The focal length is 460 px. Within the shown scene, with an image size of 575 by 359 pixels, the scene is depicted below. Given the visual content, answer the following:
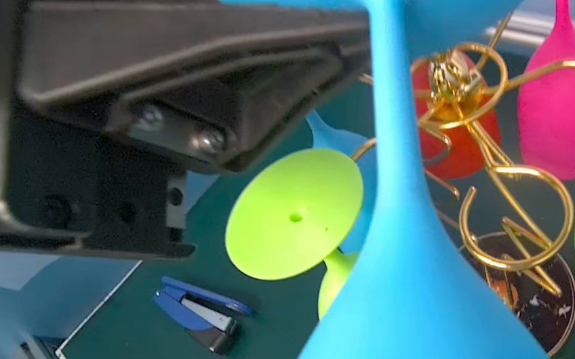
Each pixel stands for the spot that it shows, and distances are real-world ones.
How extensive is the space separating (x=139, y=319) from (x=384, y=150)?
27.18 inches

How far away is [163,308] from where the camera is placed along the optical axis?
677mm

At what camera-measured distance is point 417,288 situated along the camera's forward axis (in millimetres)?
74

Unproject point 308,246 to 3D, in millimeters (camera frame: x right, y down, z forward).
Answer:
(11, 30, 227)

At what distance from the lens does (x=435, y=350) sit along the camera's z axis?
0.066 meters

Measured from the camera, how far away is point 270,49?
0.379 feet

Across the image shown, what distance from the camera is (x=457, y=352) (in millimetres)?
66

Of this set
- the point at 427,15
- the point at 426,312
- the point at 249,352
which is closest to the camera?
the point at 426,312

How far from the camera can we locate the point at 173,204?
0.532ft

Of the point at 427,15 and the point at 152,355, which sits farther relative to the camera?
the point at 152,355

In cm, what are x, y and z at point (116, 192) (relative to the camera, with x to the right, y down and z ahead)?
(-4.3, 0.4, 14.3)

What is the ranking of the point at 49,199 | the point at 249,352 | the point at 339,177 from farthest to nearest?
the point at 249,352 > the point at 339,177 > the point at 49,199

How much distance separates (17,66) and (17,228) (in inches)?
1.35

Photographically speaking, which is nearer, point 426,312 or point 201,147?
point 426,312

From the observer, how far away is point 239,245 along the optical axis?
0.246 m

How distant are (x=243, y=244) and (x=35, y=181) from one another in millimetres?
128

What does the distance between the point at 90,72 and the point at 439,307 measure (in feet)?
0.296

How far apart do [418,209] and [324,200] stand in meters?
0.156

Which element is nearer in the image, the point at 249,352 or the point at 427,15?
the point at 427,15

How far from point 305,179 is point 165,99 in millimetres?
133

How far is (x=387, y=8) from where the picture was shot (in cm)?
10.1

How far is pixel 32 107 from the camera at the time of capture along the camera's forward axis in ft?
0.418

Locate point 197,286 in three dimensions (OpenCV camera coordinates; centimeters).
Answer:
(-11.6, 14.3, 70.0)
